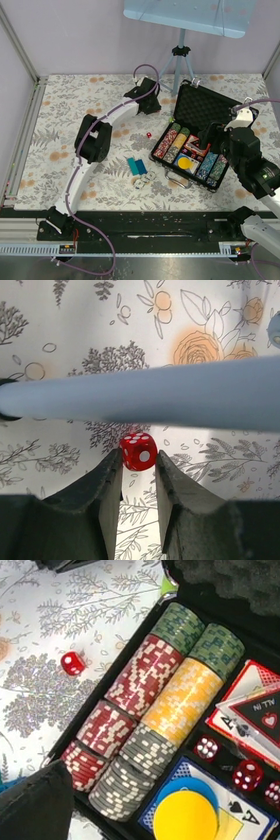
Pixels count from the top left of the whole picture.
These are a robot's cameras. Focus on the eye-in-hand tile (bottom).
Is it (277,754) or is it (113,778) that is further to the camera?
(113,778)

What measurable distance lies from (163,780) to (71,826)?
0.344ft

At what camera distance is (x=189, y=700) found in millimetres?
372

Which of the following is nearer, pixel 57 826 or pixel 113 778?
pixel 57 826

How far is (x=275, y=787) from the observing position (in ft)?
1.12

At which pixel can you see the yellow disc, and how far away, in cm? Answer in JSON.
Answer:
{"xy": [186, 823], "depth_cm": 34.3}

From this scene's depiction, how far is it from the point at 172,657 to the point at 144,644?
0.092ft

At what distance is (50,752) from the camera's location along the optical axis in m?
0.41

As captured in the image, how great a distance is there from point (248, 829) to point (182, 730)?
9.4cm

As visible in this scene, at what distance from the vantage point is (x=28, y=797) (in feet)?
0.36

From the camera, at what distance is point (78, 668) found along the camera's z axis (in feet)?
1.53

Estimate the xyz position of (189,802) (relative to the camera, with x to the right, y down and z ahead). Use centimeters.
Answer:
(3.8, 7.8, 34.8)

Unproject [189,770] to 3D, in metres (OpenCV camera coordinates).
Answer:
(0.040, 0.057, 0.369)

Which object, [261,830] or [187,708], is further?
[187,708]

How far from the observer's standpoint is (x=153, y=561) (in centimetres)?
48.6

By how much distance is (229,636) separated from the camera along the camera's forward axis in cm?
37.5

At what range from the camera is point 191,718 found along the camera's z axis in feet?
1.22

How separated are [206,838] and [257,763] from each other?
2.83 inches
